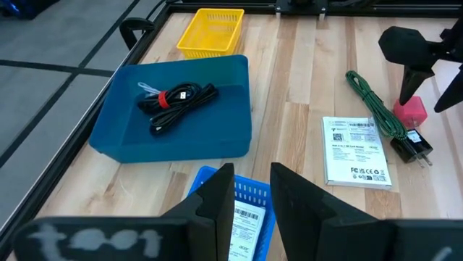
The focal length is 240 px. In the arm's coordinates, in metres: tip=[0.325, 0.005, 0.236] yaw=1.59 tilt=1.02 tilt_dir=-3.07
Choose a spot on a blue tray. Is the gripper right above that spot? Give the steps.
Blue tray: at (127, 138)
Spot straight below the gripper: below the picture
Error right in the picture ≈ -0.230 m
Error up in the picture ≈ 0.213 m
Picture right, in the arm's axes = (cos(yaw), sin(yaw)) = (cos(1.59), sin(1.59)) = (-0.019, 1.000)
Picture up, in the arm's axes = (-sin(yaw), cos(yaw)) = (-1.000, -0.019)
Move = error right * picture right + error up * picture up = -0.230 * (-0.019, 1.000) + 0.213 * (-1.000, -0.019) = (-0.209, -0.234) m
Goal = tip + move = (0.325, 0.005) + (-0.209, -0.234) = (0.116, -0.229) m
Length of the move = sqrt((-0.209)^2 + (-0.234)^2) = 0.314 m
Lined up (within 0.02 m)? 0.314 >= 0.02, so no
